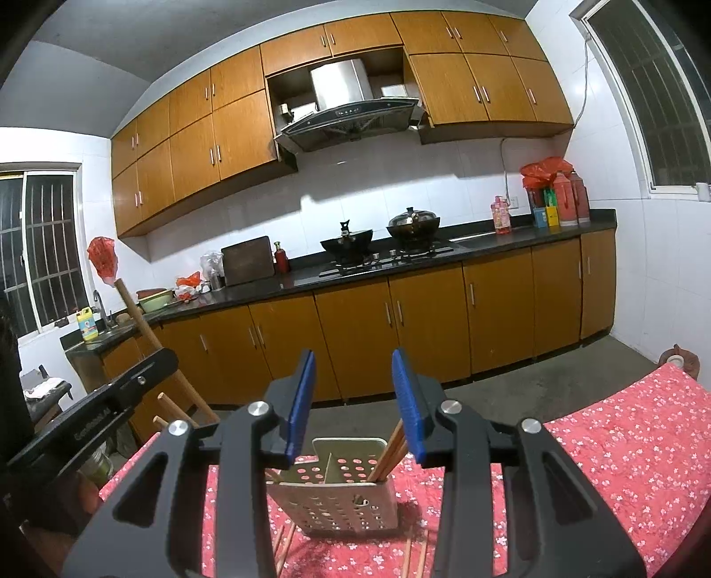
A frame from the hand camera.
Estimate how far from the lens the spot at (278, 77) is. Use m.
1.31 m
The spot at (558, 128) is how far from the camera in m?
1.28 m
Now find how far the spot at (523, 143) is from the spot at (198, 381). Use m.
2.94 m
